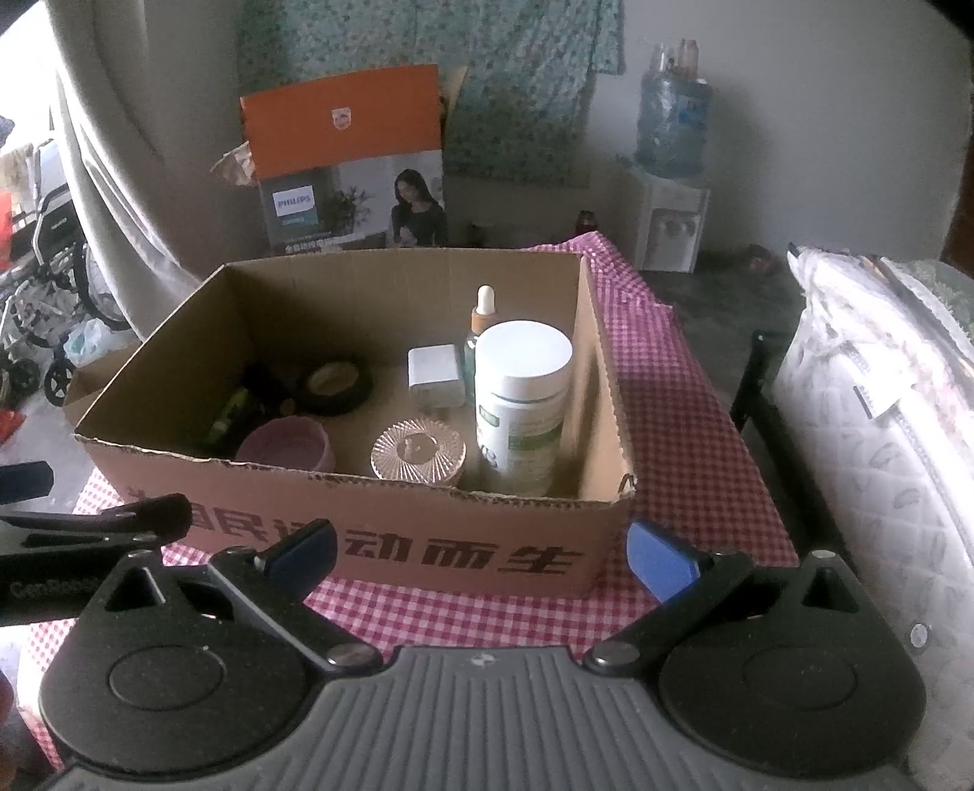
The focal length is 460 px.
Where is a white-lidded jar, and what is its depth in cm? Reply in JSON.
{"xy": [522, 377], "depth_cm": 22.2}
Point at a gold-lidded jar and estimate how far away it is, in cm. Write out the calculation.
Position in the image: (420, 449)
Edges: (374, 444), (465, 456)
Apparent span = √((465 - 374)² + (456 - 444)²) = 92 px
Actual span ≈ 5.7 cm
Distance from the camera = focal length · actual span / apparent span = 460 · 5.7 / 92 = 28.5 cm
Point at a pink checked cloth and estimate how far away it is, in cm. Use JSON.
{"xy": [701, 484], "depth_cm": 29.3}
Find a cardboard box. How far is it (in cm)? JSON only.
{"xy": [299, 311], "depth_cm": 37.0}
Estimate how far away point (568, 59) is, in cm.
120.0
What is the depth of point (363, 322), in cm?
37.3
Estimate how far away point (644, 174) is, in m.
1.361
